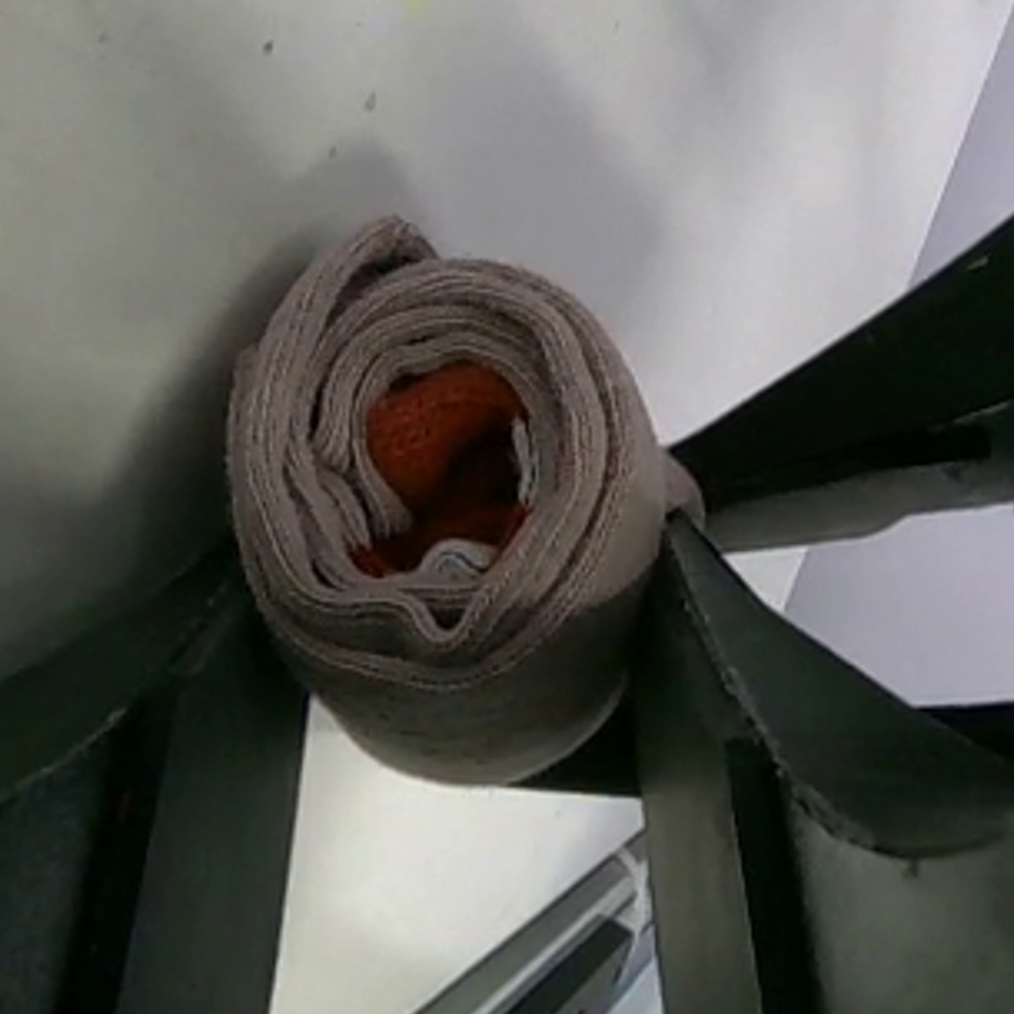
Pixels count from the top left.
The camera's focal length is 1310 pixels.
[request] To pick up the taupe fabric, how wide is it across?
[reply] Around 40 millimeters
